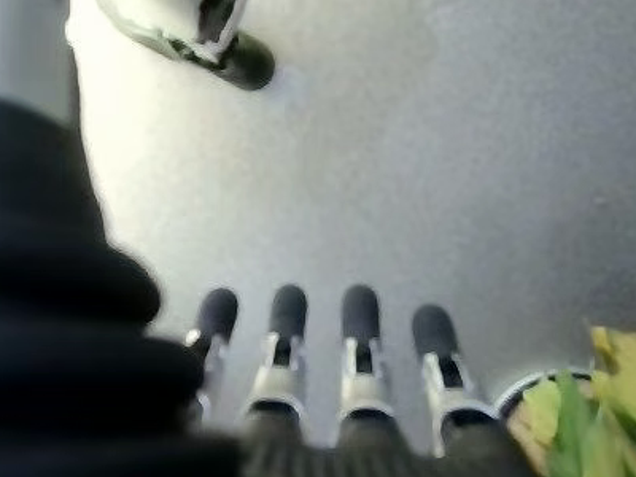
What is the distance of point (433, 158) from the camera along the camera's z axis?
0.541 metres

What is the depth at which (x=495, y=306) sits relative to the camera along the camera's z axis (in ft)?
1.917

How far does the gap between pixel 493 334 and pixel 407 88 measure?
29.7cm

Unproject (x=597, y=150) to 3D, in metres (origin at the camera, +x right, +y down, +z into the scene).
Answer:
(0.306, -0.099, 0.560)

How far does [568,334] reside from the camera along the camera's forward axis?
599 millimetres

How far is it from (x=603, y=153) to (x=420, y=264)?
0.760 feet

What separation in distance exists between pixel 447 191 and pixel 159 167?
30.9cm

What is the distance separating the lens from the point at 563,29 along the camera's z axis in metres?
0.529

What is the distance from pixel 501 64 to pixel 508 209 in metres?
0.155

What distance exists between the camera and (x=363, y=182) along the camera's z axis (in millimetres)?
539

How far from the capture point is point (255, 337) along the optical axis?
56.3 cm

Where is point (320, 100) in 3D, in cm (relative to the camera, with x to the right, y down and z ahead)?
(0.4, -14.5, 51.2)

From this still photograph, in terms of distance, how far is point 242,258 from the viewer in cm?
54.3

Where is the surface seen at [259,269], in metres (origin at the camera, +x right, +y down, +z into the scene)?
(-0.062, 0.032, 0.548)

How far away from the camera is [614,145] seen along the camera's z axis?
561mm

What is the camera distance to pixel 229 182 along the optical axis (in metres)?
0.522

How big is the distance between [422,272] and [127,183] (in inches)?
13.08

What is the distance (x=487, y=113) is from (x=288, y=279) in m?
0.279
